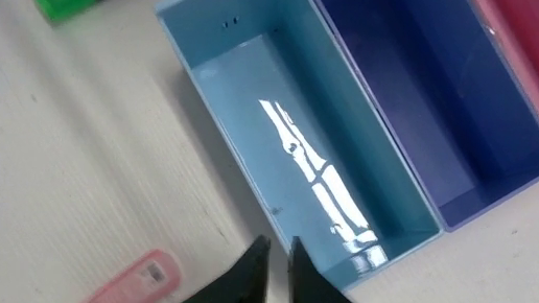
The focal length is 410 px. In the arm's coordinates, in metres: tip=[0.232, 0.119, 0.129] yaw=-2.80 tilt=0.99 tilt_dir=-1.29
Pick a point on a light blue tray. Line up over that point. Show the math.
Light blue tray: at (275, 69)
Spot straight below the gripper: (270, 244)
Offset right in the picture ≈ 0.002 m
Offset up in the picture ≈ 0.115 m
Picture right, in the arm's axes = (cos(yaw), sin(yaw)) = (cos(-2.80), sin(-2.80)) = (-0.942, -0.335)
Picture up, in the arm's axes = (-sin(yaw), cos(yaw)) = (0.335, -0.942)
Move = offset right · picture right + offset up · picture up = 0.002 · (-0.942, -0.335) + 0.115 · (0.335, -0.942) = (0.037, -0.109) m
Target = tip + move = (0.232, 0.119) + (0.037, -0.109) = (0.269, 0.010) m
Distance to move = √(0.037² + (-0.109)²) = 0.115 m
Lined up before the move (within 0.02 m)? 0.115 ≥ 0.02, so no
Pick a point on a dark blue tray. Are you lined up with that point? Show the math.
Dark blue tray: at (411, 79)
Spot straight below the gripper: (270, 244)
Offset right in the picture ≈ 0.094 m
Offset up in the picture ≈ 0.112 m
Picture right, in the arm's axes = (cos(yaw), sin(yaw)) = (cos(-2.80), sin(-2.80)) = (-0.942, -0.335)
Picture up, in the arm's axes = (-sin(yaw), cos(yaw)) = (0.335, -0.942)
Move = offset right · picture right + offset up · picture up = 0.094 · (-0.942, -0.335) + 0.112 · (0.335, -0.942) = (-0.051, -0.137) m
Target = tip + move = (0.232, 0.119) + (-0.051, -0.137) = (0.181, -0.018) m
Distance to move = √((-0.051)² + (-0.137)²) = 0.146 m
Lined up (within 0.02 m)? 0.146 ≥ 0.02, so no
